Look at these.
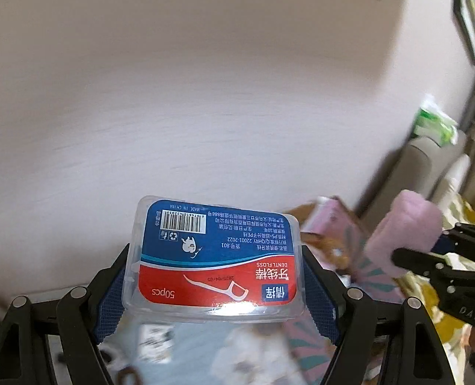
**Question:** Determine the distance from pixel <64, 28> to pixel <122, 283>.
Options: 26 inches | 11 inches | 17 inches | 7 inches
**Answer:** 7 inches

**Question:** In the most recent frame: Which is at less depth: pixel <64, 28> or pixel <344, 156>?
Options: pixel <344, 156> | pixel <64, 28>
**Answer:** pixel <64, 28>

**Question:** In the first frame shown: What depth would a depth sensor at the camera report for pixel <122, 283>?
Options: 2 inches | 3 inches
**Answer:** 3 inches

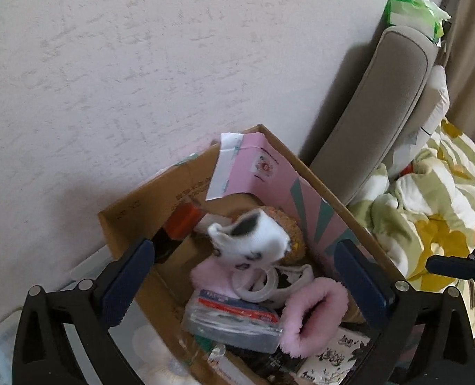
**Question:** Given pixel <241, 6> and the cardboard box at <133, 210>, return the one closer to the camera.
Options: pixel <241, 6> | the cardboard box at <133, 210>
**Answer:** pixel <241, 6>

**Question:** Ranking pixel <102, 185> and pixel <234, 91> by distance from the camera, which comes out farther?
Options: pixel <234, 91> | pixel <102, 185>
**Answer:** pixel <234, 91>

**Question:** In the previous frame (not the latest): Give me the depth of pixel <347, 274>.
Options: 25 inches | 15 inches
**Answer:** 15 inches

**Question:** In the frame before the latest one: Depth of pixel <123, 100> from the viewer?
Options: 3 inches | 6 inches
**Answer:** 6 inches

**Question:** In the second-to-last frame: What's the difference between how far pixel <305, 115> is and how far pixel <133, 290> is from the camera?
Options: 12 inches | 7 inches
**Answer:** 7 inches

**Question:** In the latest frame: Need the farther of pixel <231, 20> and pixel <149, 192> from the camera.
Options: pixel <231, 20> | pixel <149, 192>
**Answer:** pixel <149, 192>

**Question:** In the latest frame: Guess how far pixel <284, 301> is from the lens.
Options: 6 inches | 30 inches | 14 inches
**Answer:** 6 inches

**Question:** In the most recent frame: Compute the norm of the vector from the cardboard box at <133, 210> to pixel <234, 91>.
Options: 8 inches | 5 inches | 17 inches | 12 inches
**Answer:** 5 inches

